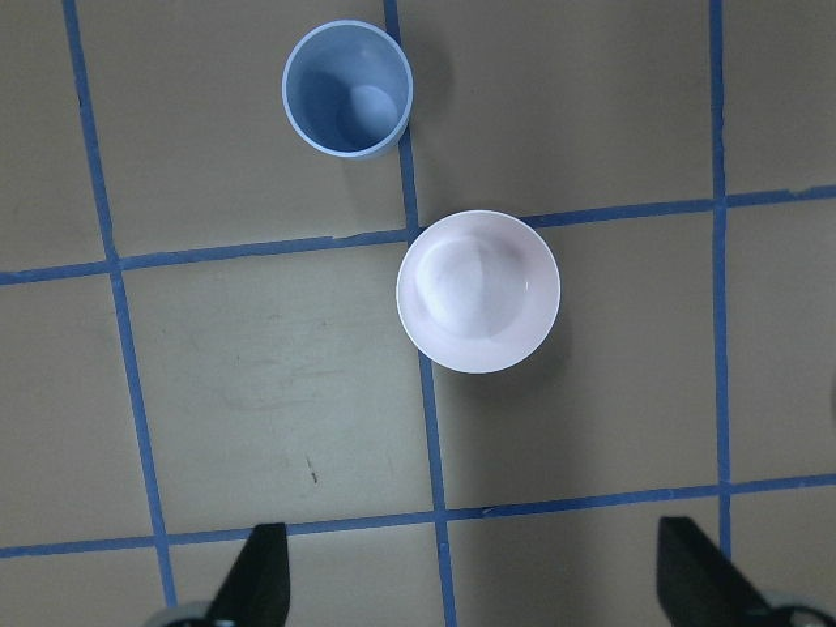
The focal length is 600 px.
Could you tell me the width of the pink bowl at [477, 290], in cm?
12.3

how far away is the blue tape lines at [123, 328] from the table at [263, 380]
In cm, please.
12.1

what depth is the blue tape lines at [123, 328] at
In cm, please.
49.2

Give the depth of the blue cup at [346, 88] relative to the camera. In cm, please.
45.9

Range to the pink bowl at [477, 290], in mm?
484

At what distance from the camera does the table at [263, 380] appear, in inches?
19.6

